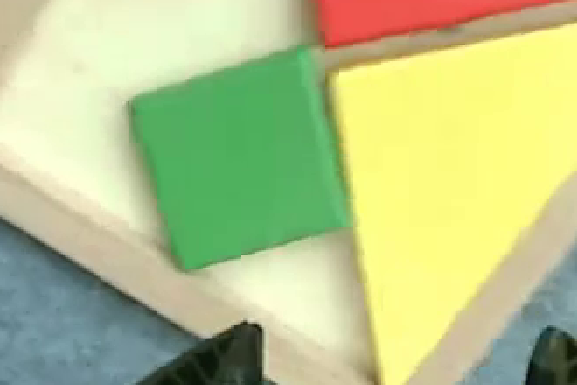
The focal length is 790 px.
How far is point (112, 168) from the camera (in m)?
0.156
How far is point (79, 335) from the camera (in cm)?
16.9
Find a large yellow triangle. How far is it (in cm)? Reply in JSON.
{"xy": [462, 139], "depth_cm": 14.6}
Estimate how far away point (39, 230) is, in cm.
15.3
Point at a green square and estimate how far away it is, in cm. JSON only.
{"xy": [236, 142], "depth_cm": 14.6}
